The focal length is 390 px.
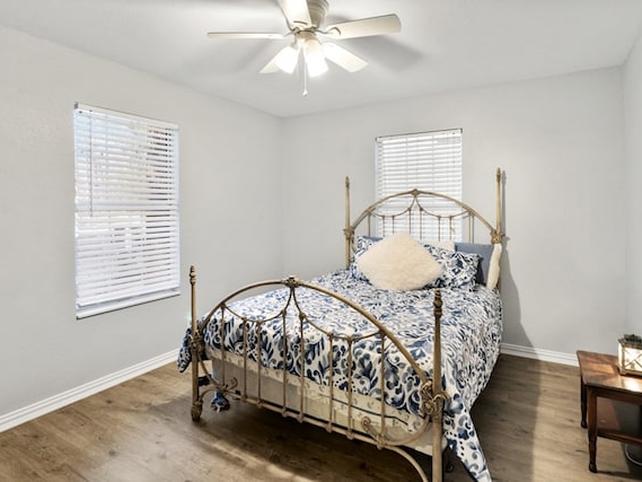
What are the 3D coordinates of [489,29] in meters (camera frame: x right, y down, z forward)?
(1.07, -1.34, 2.49)

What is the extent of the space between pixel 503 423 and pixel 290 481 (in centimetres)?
139

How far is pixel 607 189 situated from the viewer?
10.5 feet

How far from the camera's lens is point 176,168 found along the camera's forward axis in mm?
3506

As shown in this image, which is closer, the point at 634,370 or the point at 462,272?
the point at 634,370

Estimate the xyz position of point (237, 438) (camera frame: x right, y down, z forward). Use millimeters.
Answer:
(-489, 1158, 2296)

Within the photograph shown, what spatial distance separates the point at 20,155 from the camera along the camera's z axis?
2.48m

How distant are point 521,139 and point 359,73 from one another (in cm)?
155

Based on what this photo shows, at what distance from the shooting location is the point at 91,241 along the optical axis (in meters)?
2.90

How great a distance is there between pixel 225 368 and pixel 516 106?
3.25 meters

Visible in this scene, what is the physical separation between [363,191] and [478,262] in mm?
1450

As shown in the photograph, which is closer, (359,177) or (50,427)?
(50,427)

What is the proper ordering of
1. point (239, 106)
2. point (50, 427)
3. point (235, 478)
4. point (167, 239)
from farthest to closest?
point (239, 106) > point (167, 239) > point (50, 427) > point (235, 478)

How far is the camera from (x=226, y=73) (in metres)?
3.24

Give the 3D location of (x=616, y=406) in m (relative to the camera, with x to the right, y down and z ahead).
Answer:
(1.68, 0.94, 2.23)

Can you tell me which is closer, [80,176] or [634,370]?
[634,370]

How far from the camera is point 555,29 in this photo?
2.51 metres

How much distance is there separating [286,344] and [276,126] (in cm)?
325

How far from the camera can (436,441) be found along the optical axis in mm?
1668

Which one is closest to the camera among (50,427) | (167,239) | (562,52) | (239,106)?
(50,427)

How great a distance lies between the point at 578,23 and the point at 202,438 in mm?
3391

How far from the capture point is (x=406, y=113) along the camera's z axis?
3990 mm

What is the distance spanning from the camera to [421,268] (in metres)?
3.17
